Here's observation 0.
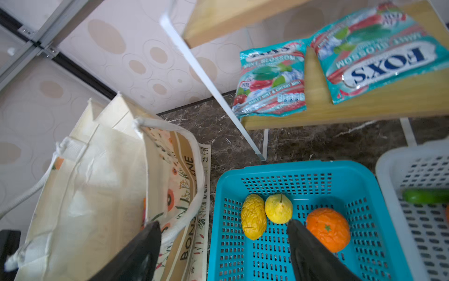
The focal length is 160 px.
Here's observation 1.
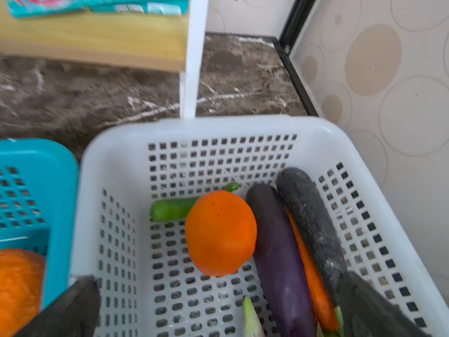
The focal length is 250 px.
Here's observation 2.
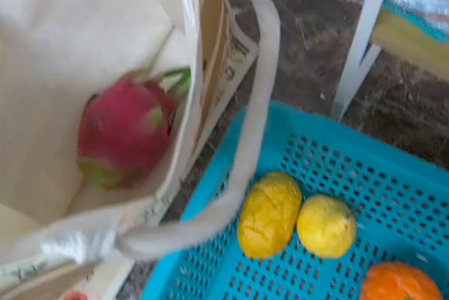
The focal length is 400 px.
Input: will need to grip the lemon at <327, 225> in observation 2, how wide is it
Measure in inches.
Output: Around 2.1 inches across.
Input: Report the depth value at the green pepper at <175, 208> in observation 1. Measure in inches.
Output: Around 10.6 inches.
